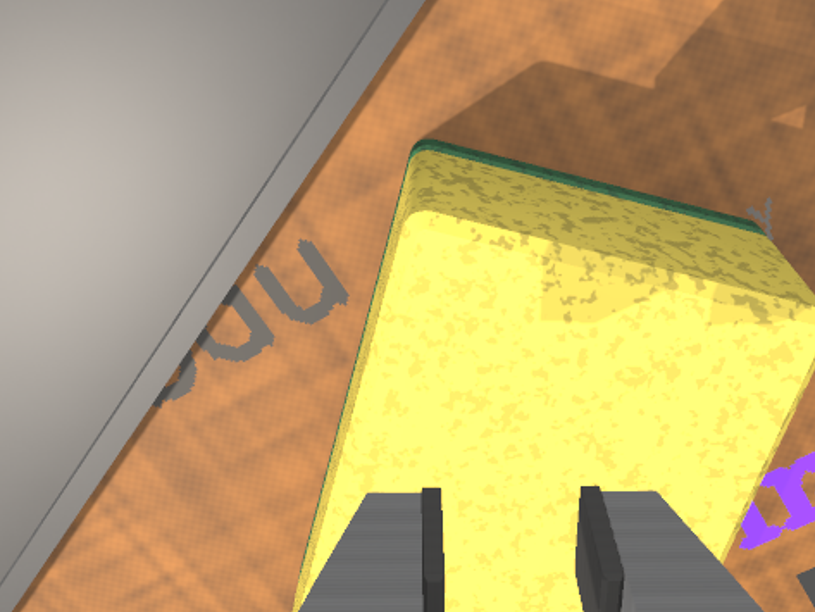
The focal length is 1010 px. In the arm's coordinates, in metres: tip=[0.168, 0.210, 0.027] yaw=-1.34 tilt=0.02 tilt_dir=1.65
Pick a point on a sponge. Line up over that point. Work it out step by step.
Sponge: at (559, 388)
Going straight down, the gripper lands at: (492, 363)
Gap right in the image ≈ 0.010 m
Gap up in the image ≈ -0.004 m
Image right, in the arm's axes = (cos(yaw), sin(yaw)) = (cos(-1.34), sin(-1.34)) = (0.229, -0.973)
Image up, in the arm's axes = (-sin(yaw), cos(yaw)) = (0.973, 0.229)
Move = gap right · image right + gap up · image up = 0.010 · (0.229, -0.973) + (-0.004) · (0.973, 0.229) = (-0.002, -0.011) m
New position = tip + move = (0.168, 0.210) + (-0.002, -0.011) = (0.166, 0.199) m
Distance to move = √((-0.002)² + (-0.011)²) = 0.011 m
Already lined up (within 0.02 m)? 0.011 < 0.02, so yes
